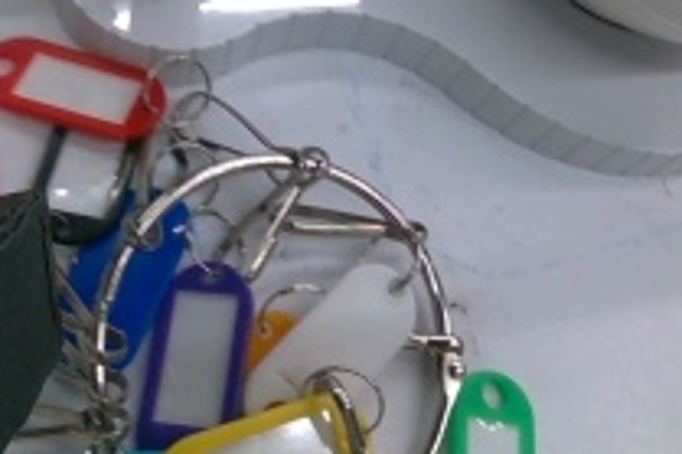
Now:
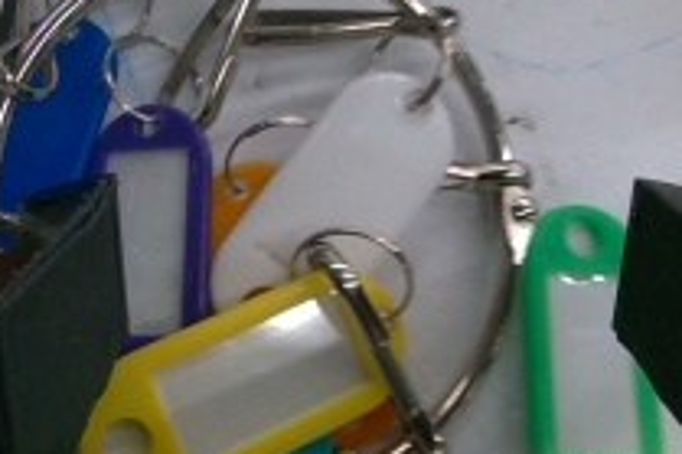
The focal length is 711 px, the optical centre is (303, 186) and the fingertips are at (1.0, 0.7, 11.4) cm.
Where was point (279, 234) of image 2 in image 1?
[294, 366]
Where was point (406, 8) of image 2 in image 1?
[393, 220]
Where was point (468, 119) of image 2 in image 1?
[425, 301]
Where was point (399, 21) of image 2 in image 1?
[388, 228]
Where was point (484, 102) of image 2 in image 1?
[435, 290]
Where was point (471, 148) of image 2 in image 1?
[425, 322]
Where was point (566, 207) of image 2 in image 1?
[484, 371]
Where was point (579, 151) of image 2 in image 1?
[496, 333]
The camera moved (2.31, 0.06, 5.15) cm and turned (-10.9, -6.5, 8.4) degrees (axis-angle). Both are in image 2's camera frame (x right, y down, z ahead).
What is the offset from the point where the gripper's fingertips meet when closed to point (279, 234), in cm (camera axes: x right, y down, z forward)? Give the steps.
In image 1: (294, 366)
Lens distortion: small
With the camera's turn undone = (294, 366) rotated by (10.9, 6.5, -8.4) degrees = (390, 222)
Shift in x = 390 − 279 = 111 px
Pixels from centre = 390 − 303 = 87 px
Depth = (focal length × move right − pixels from centre × move ahead) ÷ shift = (711 × 2.31 − 87 × 5.15) ÷ 111 = (1642.41 − 448.05) ÷ 111 = 1194.36 ÷ 111 = 10.8 cm
Right of the camera = (x − centre x) × depth ÷ focal length = (279 − 303) × 10.8 ÷ 711 = -0.4 cm
Down from the camera = (y − centre y) × depth ÷ focal length = (234 − 186) × 10.8 ÷ 711 = 0.7 cm
From the fingertips = (right, down, depth) − fingertips = (-0.4, 0.7, 10.8) − (1.0, 0.7, 11.4) = (-1.4, 0.0, -0.6) cm
If I closed now, would that point be between the fingertips? yes
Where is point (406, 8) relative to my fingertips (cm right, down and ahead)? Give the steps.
In image 1: (393, 220)
Lens distortion: small
With the camera's turn undone = (393, 220) rotated by (10.9, 6.5, -8.4) degrees = (472, 64)
Shift in x = 472 − 406 = 66 px
Pixels from centre = 472 − 303 = 169 px
Depth = (focal length × move right − pixels from centre × move ahead) ÷ shift = (711 × 2.31 − 169 × 5.15) ÷ 66 = (1642.41 − 870.35) ÷ 66 = 772.06 ÷ 66 = 11.7 cm
Right of the camera = (x − centre x) × depth ÷ focal length = (406 − 303) × 11.7 ÷ 711 = 1.7 cm
Down from the camera = (y − centre y) × depth ÷ focal length = (8 − 186) × 11.7 ÷ 711 = -2.9 cm
From the fingertips = (right, down, depth) − fingertips = (1.7, -2.9, 11.7) − (1.0, 0.7, 11.4) = (0.7, -3.6, 0.3) cm
If I closed now, would that point be between the fingertips? no
